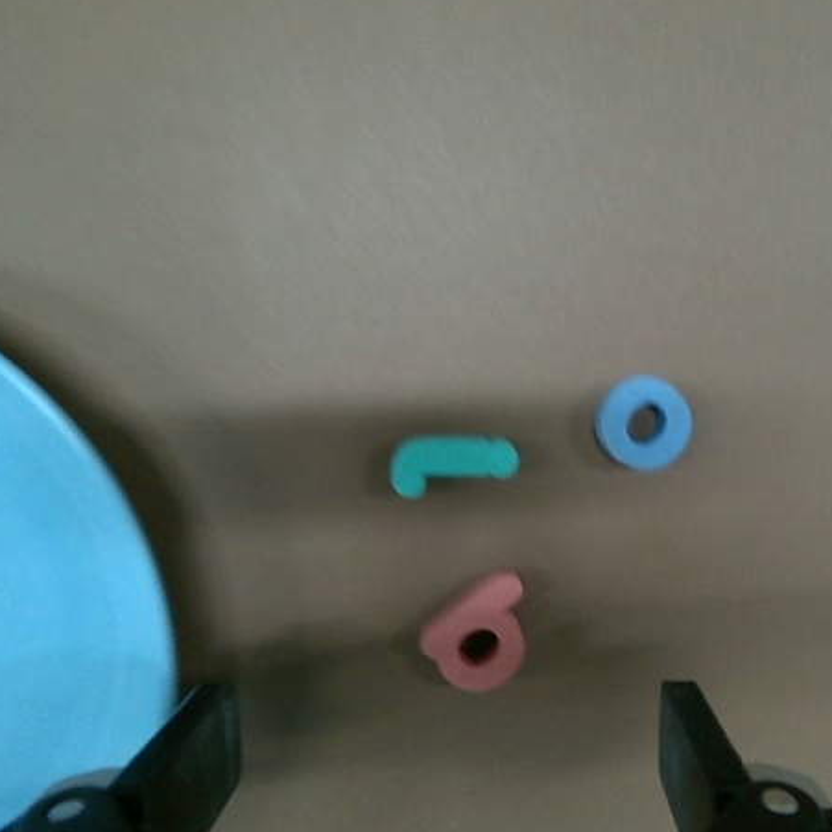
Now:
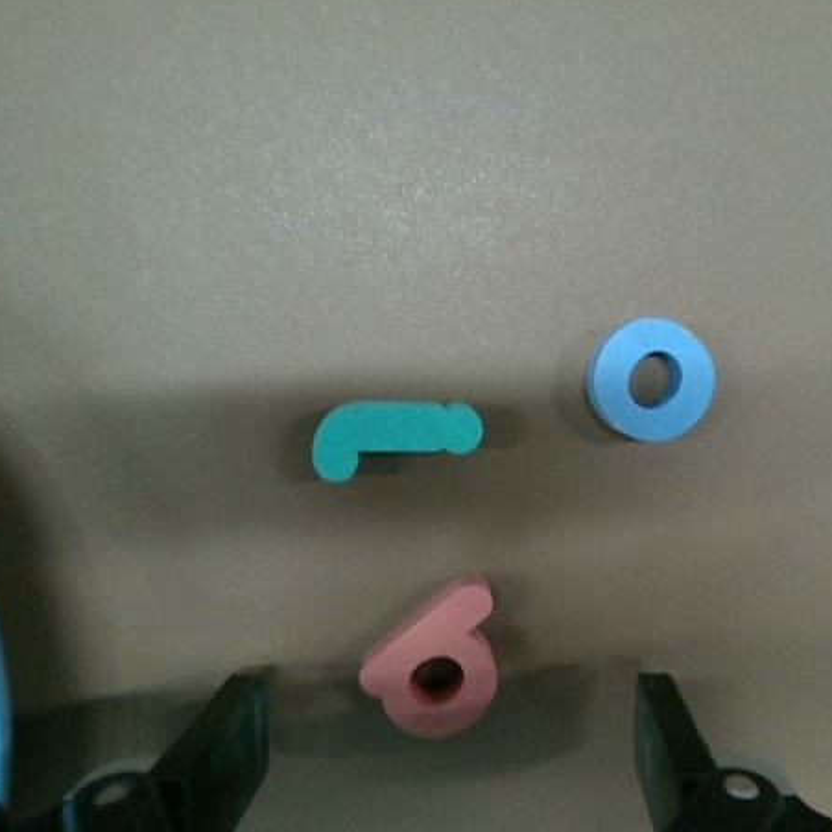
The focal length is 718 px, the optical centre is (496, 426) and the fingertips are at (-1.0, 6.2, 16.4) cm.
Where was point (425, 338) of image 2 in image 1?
[472, 382]
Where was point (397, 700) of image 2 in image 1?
[448, 661]
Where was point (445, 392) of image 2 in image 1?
[488, 426]
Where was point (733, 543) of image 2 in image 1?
[706, 547]
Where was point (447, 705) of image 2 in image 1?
[486, 666]
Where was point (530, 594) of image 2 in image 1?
[551, 581]
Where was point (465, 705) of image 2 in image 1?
[500, 666]
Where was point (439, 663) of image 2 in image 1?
[480, 634]
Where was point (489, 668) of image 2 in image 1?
[519, 639]
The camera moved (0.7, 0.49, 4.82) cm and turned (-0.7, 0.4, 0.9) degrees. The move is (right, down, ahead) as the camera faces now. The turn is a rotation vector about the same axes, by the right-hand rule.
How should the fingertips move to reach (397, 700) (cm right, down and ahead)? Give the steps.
Same point in image 1: (448, 661)
Lens distortion: small
Without the rotation = (448, 661) rotated by (0.7, -0.4, -0.9) degrees = (447, 652)
Disparity in x = 447 − 397 = 50 px
Pixels from centre = 447 − 496 = -49 px
Depth = (focal length × move right − pixels from centre × move ahead) / disparity = (718 × 0.7 − (-49) × 4.82) / 50 = (502.6 − (-236.18)) / 50 = 738.78 / 50 = 14.8 cm
Right of the camera = (x − centre x) × depth / focal length = (397 − 496) × 14.8 / 718 = -2.0 cm
Down from the camera = (y − centre y) × depth / focal length = (700 − 426) × 14.8 / 718 = 5.6 cm
Offset = (right, down, depth) − fingertips = (-2.0, 5.6, 14.8) − (-1.0, 6.2, 16.4) = (-1.0, -0.6, -1.6) cm
Between the fingers? yes
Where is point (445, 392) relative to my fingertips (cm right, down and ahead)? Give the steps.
Same point in image 1: (488, 426)
Lens distortion: small
Without the rotation = (488, 426) rotated by (0.7, -0.4, -0.9) degrees = (483, 417)
Disparity in x = 483 − 445 = 38 px
Pixels from centre = 483 − 496 = -13 px
Depth = (focal length × move right − pixels from centre × move ahead) / disparity = (718 × 0.7 − (-13) × 4.82) / 38 = (502.6 − (-62.66)) / 38 = 565.26 / 38 = 14.9 cm
Right of the camera = (x − centre x) × depth / focal length = (445 − 496) × 14.9 / 718 = -1.1 cm
Down from the camera = (y − centre y) × depth / focal length = (392 − 426) × 14.9 / 718 = -0.7 cm
Offset = (right, down, depth) − fingertips = (-1.1, -0.7, 14.9) − (-1.0, 6.2, 16.4) = (-0.1, -6.9, -1.5) cm
Between the fingers? no
